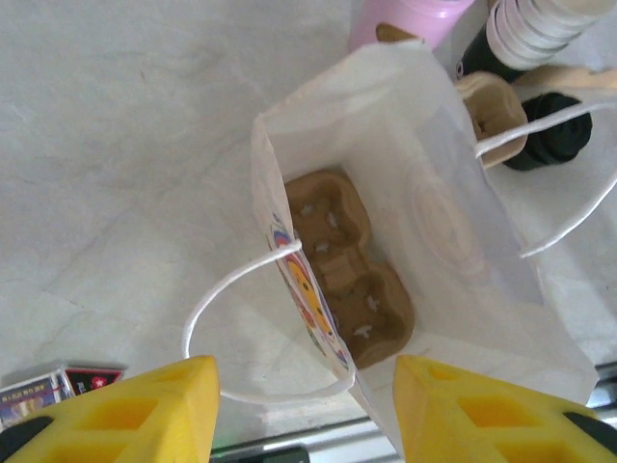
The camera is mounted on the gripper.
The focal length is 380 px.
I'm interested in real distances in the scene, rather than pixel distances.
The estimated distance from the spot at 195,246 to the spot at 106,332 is 0.13 m.
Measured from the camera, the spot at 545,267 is 0.50 m away.
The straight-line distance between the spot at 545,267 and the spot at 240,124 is 0.44 m.
